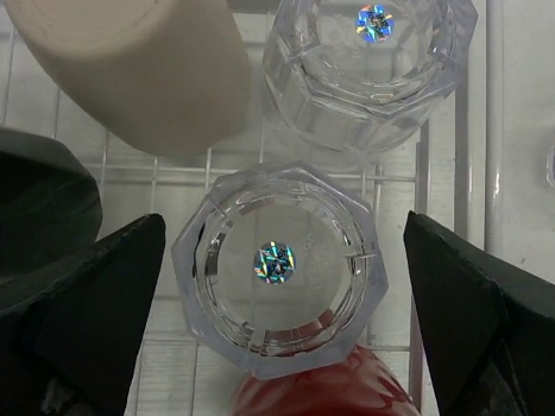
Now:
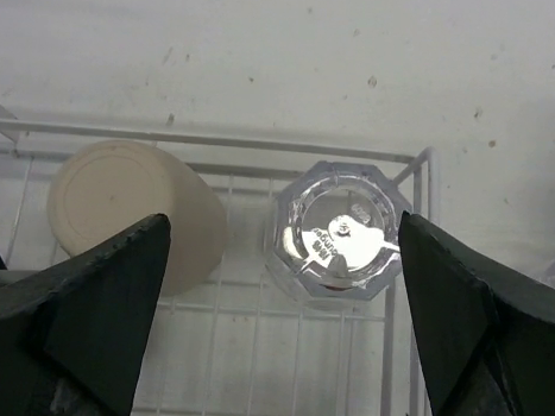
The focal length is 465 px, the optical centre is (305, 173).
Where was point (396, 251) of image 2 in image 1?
[448, 53]
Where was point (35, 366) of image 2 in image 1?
on the gripper
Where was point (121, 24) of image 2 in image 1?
out of view
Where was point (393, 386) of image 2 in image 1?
hidden
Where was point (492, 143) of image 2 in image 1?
out of view
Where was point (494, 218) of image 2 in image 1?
[546, 67]
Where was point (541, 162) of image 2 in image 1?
out of view
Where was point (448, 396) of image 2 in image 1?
on the gripper
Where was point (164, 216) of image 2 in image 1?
on the gripper
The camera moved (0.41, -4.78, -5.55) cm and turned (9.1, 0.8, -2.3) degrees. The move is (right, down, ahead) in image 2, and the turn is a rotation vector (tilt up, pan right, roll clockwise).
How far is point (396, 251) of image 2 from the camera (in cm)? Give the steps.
In image 1: (448, 53)
Lens distortion: small
Without the rotation = (448, 53) rotated by (-9.1, -0.8, 2.3) degrees = (440, 135)
Shift in y = 135 − 251 = -116 px
Pixels from centre = 135 − 173 = -38 px
Depth = (focal length × move down − pixels from centre × move ahead) / shift = (465 × (-4.78) − (-38) × (-5.55)) / (-116) = (-2222.7 − 210.9) / (-116) = -2433.6 / (-116) = 21.0 cm
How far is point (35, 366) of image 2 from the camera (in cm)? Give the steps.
In image 1: it moves with the camera, so can't triangulate
Depth ≈ 8.1 cm
